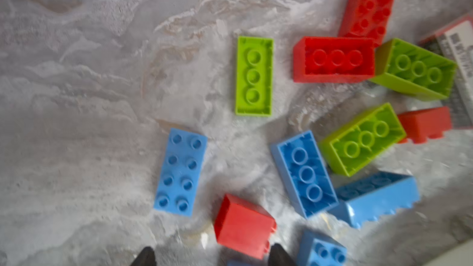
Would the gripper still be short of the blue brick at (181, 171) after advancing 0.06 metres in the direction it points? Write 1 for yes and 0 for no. 1
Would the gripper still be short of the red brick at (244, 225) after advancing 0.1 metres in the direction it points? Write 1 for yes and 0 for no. 0
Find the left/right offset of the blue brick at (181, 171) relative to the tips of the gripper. Left: 2.3 centimetres.
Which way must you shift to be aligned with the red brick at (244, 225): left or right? Right.
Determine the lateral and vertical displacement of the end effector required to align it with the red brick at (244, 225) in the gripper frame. Right: 2.7 centimetres and down: 3.9 centimetres.
